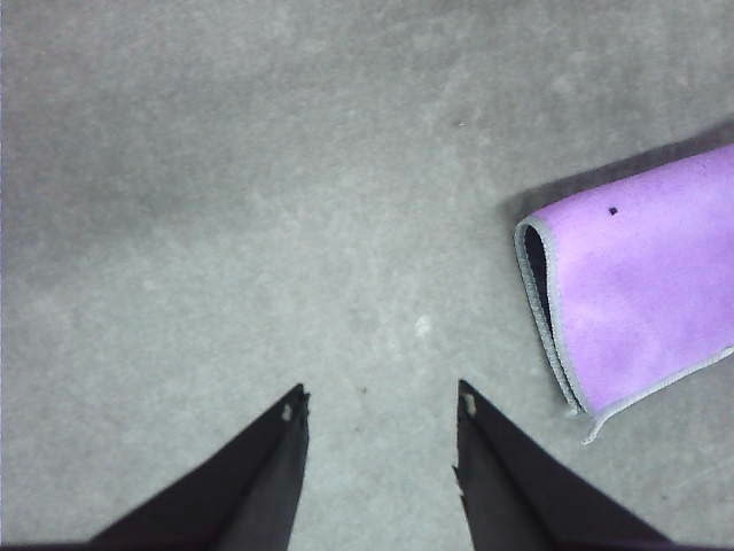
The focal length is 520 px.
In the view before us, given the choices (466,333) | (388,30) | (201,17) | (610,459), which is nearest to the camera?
(201,17)

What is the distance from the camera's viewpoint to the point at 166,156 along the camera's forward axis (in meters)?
0.231

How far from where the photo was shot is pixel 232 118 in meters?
0.236

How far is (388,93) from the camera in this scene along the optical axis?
25.3cm

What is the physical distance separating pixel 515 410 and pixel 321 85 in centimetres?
19.6

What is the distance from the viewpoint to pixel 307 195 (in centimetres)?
24.8

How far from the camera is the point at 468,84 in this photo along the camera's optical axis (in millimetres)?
263

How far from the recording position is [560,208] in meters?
0.257

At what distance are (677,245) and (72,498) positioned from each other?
0.321 metres

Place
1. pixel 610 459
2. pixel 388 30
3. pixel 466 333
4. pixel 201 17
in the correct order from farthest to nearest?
pixel 610 459, pixel 466 333, pixel 388 30, pixel 201 17

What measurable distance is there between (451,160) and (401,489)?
172mm

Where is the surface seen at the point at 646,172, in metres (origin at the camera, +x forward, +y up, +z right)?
(0.278, 0.054, 0.140)

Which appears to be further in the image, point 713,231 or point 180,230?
point 713,231

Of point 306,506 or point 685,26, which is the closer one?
point 306,506

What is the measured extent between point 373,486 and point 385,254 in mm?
119

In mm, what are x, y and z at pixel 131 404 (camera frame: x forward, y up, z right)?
(235, -58, -112)

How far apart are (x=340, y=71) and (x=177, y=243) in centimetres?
11.0

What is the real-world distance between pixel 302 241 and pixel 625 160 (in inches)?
7.22

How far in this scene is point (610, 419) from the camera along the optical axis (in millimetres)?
301

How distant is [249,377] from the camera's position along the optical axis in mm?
248

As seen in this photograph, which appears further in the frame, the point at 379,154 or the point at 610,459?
the point at 610,459

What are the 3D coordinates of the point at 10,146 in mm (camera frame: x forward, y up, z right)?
(215, 53, -153)

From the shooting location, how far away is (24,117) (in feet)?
0.707
